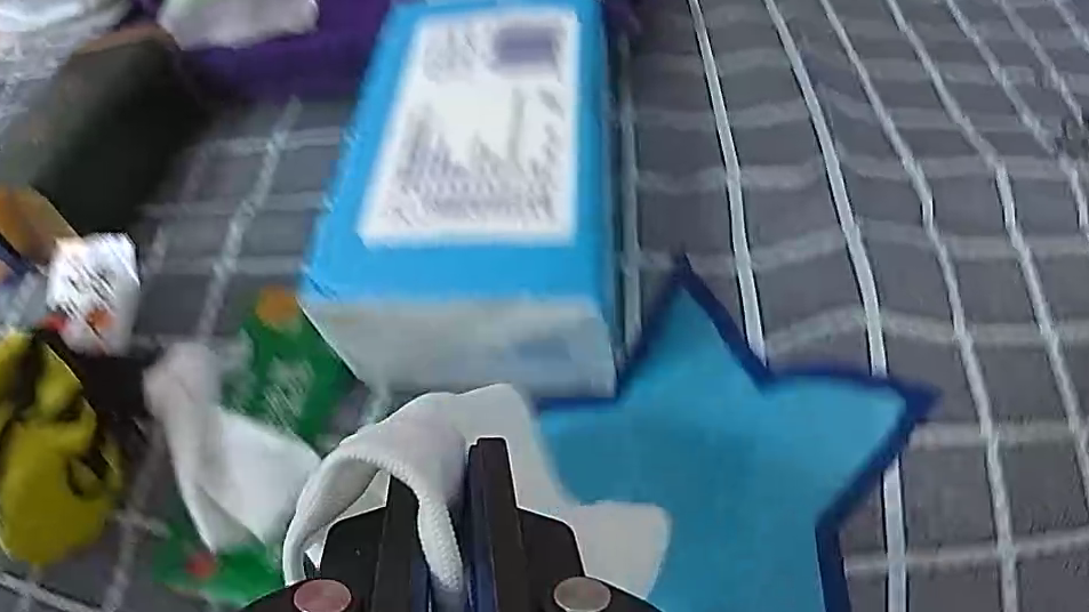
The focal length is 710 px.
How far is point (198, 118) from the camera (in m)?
0.370
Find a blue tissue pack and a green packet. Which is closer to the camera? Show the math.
Blue tissue pack: at (459, 262), depth: about 19.8 cm
Green packet: at (288, 380), depth: about 24.9 cm
Compare the depths: 19.8 < 24.9
Closer to the camera: blue tissue pack
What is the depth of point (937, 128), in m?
0.255
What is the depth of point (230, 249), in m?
0.304
